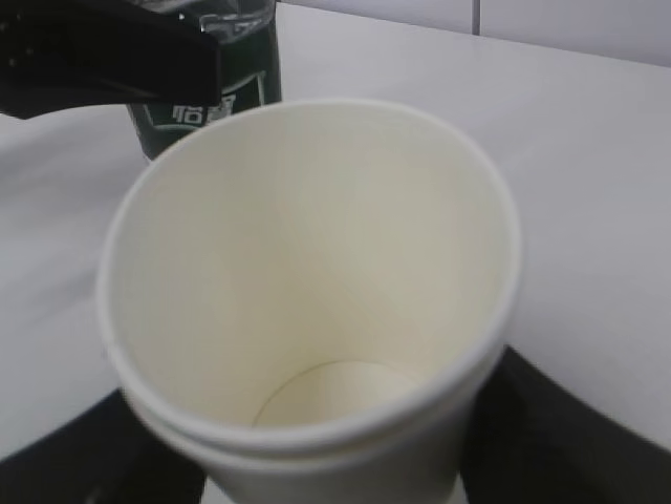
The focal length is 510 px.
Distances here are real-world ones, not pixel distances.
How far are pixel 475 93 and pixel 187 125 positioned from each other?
251mm

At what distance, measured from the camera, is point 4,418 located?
20.4 centimetres

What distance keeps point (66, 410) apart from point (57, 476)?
0.160 metres

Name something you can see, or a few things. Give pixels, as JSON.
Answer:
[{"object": "cup", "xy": [315, 284]}]

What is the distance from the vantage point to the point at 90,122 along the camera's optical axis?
1.543ft

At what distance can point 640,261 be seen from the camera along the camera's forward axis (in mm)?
213

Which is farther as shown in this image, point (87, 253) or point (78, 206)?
point (78, 206)

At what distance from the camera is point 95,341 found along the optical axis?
0.757ft

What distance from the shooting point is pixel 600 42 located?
0.386 metres

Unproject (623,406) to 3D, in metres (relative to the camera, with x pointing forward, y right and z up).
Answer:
(0.164, 0.090, -0.055)

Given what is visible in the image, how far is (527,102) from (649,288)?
184mm

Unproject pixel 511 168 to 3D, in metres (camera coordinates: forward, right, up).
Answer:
(0.287, 0.096, 0.036)

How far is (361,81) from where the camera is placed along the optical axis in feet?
1.423

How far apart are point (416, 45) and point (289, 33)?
0.579ft

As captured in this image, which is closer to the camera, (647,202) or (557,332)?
(557,332)

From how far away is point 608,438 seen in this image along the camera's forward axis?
0.228ft

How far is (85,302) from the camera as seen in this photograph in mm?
255

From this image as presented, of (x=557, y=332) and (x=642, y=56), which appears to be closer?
(x=557, y=332)
